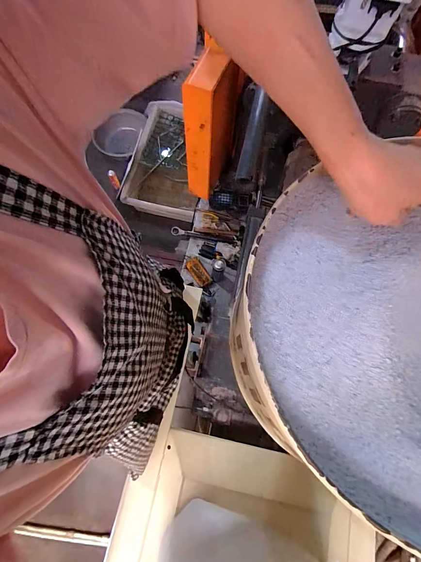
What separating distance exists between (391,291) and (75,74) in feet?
1.073

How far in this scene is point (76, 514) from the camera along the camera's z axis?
6.171 feet

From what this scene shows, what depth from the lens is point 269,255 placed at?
335 mm

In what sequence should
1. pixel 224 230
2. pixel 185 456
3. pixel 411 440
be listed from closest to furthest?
1. pixel 411 440
2. pixel 185 456
3. pixel 224 230

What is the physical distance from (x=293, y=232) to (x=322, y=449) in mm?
232

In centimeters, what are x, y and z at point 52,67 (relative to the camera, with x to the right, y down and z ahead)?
(-10.9, -14.7, 19.5)

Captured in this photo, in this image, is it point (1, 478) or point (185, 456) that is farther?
point (185, 456)

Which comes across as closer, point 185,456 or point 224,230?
point 185,456

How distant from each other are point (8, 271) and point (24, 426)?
0.113 m

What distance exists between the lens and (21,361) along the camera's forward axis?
17.3 cm

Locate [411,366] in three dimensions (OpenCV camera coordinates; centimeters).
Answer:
(19.8, 8.4, 27.8)

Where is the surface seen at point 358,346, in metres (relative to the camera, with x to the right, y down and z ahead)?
(0.142, 0.063, 0.270)

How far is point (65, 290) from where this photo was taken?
21.9cm

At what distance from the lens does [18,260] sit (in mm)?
184

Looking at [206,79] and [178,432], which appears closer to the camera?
[178,432]

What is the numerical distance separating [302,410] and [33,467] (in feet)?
0.779

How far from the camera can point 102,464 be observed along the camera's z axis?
197.0cm

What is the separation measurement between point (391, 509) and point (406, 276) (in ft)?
0.729

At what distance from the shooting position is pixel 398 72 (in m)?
0.990

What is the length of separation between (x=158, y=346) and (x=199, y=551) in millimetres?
452

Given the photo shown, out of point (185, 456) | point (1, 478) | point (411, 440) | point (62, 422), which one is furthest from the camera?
point (185, 456)

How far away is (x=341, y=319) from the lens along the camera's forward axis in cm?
28.0

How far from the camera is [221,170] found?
1.530m
